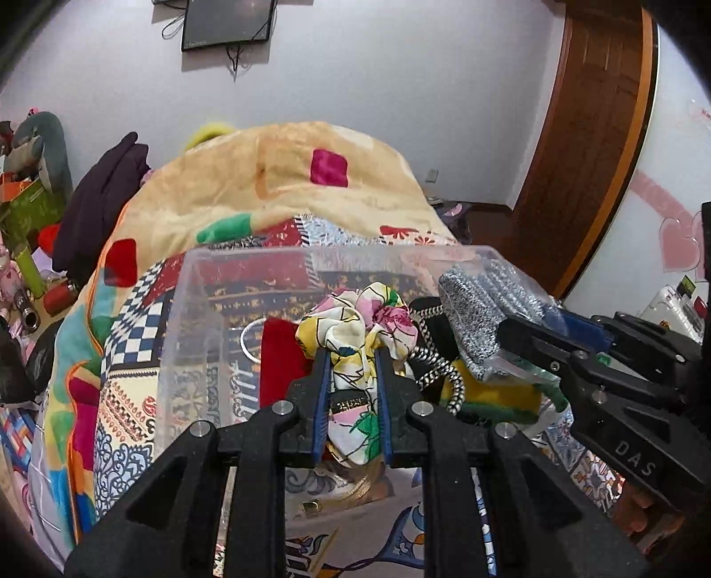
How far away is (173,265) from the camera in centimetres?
29.4

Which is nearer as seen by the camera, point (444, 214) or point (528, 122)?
point (444, 214)

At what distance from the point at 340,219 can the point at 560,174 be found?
1.877 metres

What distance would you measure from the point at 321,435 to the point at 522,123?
2241 millimetres

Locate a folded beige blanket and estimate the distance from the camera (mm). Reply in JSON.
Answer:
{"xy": [267, 191], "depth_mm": 489}

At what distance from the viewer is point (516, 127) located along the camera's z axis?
148.0cm

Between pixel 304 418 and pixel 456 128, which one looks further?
pixel 456 128

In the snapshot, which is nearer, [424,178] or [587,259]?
[587,259]

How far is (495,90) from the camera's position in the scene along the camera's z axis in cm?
123.8

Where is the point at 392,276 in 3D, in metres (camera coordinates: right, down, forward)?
(0.029, -0.009, 0.220)

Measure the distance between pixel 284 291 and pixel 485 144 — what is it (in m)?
1.903

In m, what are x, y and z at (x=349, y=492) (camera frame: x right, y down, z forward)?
(-0.004, 0.119, 0.126)

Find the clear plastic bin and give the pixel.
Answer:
(196, 311)

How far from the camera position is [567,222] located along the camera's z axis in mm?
1427

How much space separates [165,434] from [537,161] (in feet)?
7.633

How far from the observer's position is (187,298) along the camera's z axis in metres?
0.130

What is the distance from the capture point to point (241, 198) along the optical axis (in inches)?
18.61

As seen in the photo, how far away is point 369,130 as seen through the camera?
128.1 cm

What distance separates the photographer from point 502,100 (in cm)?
130.5

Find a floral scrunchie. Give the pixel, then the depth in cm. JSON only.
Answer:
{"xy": [356, 329], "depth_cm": 11.5}
